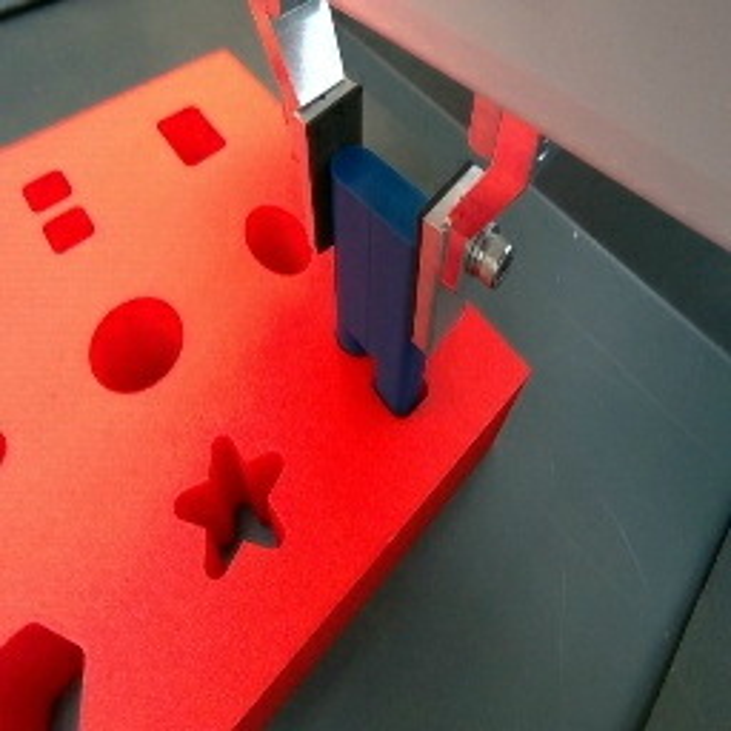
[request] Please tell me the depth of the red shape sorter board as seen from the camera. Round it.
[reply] approximately 0.15 meters
